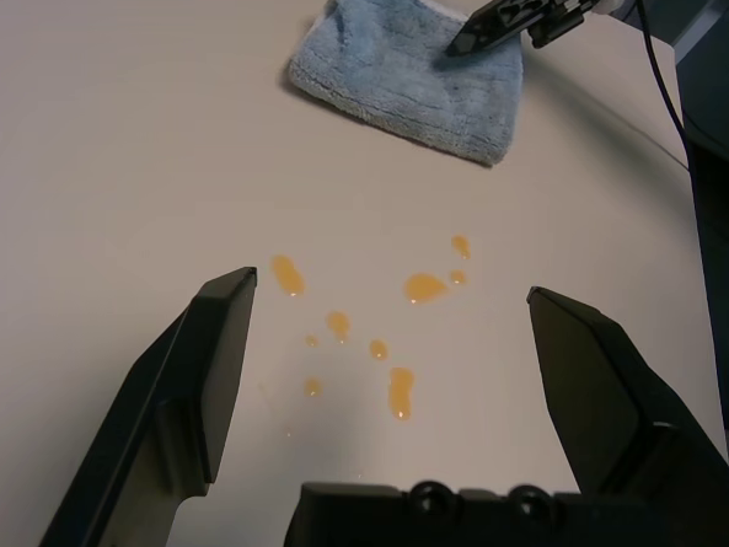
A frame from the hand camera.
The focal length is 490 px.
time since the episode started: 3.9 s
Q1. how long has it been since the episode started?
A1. it's been 3.9 seconds since the episode started.

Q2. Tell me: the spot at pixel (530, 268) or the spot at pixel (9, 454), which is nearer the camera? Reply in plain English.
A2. Looks like the spot at pixel (9, 454).

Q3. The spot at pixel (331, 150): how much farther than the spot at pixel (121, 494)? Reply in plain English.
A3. My estimate is 23.6 cm.

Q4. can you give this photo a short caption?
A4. orange spill and a blue cloth on a pale table

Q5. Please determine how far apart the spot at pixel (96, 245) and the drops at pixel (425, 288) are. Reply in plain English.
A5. Roughly 16.4 cm.

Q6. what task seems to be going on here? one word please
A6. wiping

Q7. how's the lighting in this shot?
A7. a bit dim, with soft shadows

